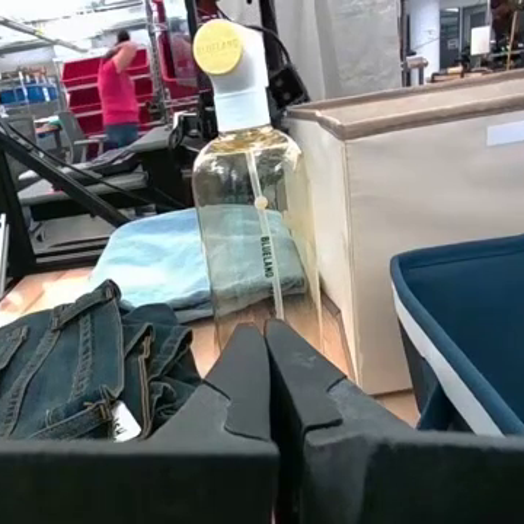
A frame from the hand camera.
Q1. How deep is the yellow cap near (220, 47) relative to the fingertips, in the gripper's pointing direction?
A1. approximately 19.5 centimetres

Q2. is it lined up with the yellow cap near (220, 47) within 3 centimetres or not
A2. nope

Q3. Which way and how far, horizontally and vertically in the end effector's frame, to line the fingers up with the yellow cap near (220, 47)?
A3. left: 0.2 centimetres, then up: 7.8 centimetres

